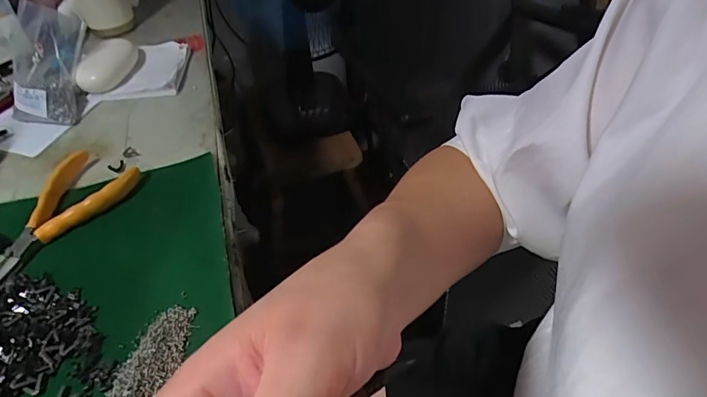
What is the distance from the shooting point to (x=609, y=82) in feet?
0.761

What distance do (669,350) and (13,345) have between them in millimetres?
373

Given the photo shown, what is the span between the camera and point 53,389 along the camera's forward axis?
0.281 m

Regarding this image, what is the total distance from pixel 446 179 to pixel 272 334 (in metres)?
0.185

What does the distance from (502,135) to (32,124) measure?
508mm

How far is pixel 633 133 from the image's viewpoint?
0.216 m

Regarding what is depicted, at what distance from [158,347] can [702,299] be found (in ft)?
0.967

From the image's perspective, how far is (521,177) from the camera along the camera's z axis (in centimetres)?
28.7

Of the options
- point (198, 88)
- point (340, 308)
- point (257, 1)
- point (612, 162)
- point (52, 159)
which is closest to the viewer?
point (340, 308)

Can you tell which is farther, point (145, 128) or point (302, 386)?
point (145, 128)

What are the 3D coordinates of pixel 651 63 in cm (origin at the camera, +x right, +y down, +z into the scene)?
(13.4, -6.1, 20.7)

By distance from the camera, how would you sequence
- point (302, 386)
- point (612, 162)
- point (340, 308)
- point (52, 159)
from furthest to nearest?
point (52, 159) > point (612, 162) > point (340, 308) > point (302, 386)

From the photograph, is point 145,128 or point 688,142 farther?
point 145,128

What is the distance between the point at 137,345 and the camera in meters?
0.302

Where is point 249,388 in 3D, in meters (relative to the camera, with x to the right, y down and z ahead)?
(-0.033, 0.060, 0.140)

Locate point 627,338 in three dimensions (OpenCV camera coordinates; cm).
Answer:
(11.1, 5.7, 18.5)

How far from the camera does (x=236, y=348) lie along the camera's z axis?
0.142 metres

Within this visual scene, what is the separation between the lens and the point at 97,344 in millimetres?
302

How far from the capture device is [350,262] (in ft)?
0.546

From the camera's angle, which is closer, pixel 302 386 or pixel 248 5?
pixel 302 386

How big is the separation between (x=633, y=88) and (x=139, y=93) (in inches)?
19.87

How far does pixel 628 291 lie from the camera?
0.621 feet
